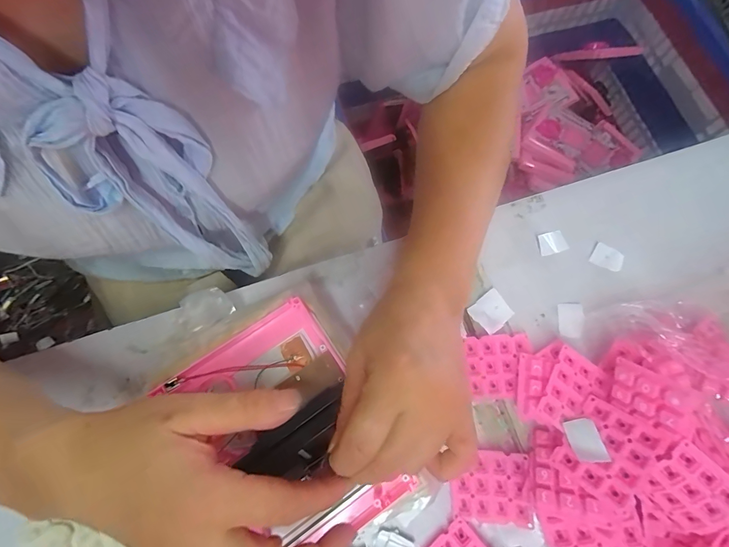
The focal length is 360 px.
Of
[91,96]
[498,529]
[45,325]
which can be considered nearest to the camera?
[91,96]

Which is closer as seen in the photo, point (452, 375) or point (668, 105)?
point (452, 375)

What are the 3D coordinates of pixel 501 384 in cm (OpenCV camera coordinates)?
(11.2, 9.0, 29.2)

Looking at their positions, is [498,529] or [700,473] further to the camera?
[498,529]

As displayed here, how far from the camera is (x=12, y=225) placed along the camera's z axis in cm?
21.9

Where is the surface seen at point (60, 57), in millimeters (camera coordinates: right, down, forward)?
(-144, -102, 177)

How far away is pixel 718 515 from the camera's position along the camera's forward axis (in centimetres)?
22.1

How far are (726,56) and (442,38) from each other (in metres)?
0.896

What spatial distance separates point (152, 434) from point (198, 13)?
0.658 feet

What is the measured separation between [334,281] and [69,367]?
23.0cm

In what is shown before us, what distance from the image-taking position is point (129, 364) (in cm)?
31.5

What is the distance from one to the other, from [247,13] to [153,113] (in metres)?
0.070

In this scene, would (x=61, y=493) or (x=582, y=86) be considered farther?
(x=582, y=86)

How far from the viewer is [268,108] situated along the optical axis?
22.2 centimetres

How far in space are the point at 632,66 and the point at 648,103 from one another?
104mm

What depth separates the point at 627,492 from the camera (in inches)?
8.95

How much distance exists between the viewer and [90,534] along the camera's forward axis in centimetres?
27.7

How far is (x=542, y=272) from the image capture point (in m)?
0.329

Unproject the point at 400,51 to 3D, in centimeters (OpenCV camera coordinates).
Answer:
(2.4, -14.7, 24.1)

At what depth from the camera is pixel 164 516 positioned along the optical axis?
0.170 m

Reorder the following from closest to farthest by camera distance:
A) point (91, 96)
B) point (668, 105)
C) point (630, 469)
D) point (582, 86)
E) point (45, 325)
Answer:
point (91, 96)
point (630, 469)
point (45, 325)
point (668, 105)
point (582, 86)

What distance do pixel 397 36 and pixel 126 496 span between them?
0.957ft

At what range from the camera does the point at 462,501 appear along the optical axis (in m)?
0.284
